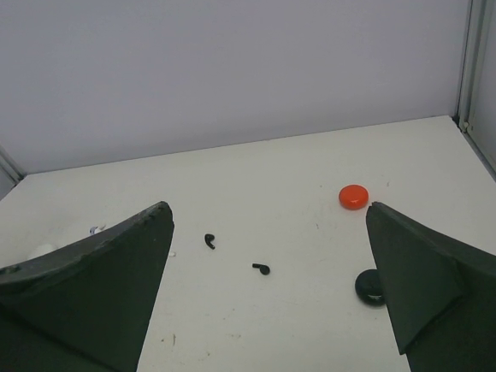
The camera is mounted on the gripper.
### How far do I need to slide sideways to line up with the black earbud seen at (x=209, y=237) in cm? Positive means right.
-11

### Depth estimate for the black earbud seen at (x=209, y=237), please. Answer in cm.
57

